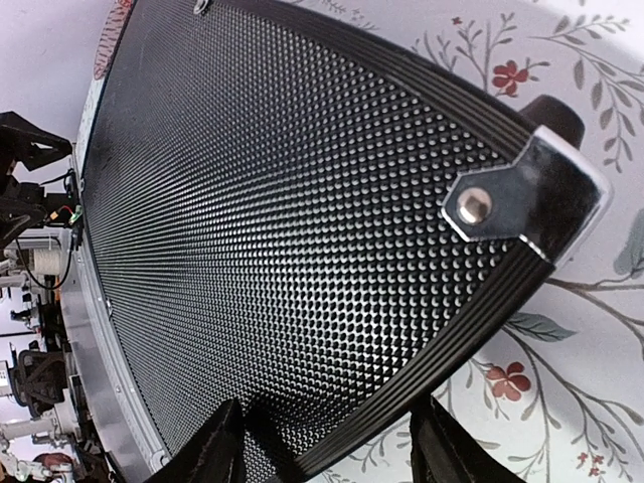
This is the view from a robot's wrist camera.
camera-to-lid @ (282, 231) distance (inches) = 3.4
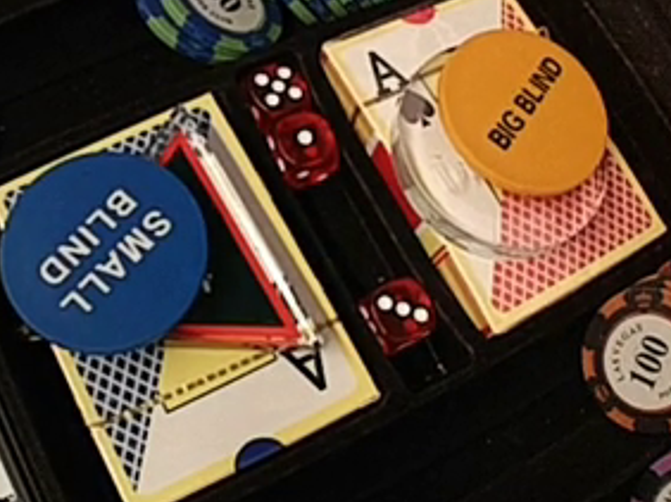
camera-to-orange disc @ (519, 113) distance (inches) = 8.1
